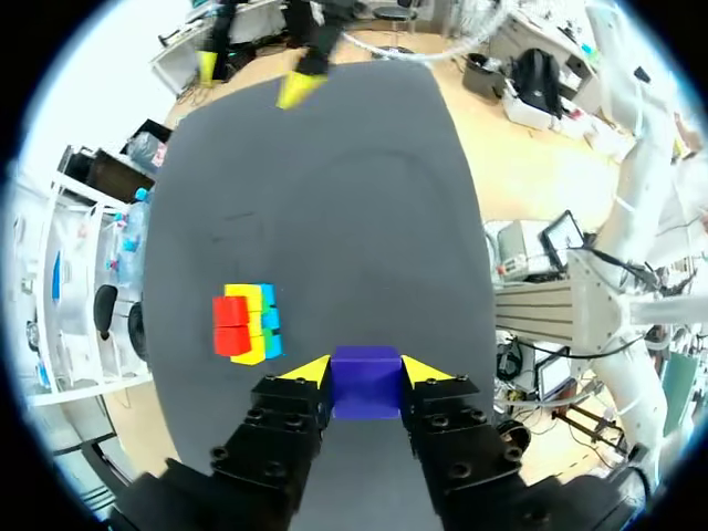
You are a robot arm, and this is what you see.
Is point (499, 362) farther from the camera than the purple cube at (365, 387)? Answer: Yes.
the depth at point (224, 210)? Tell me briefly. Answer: Estimated at 345 millimeters.
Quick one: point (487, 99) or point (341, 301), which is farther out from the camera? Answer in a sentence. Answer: The more distant is point (487, 99).
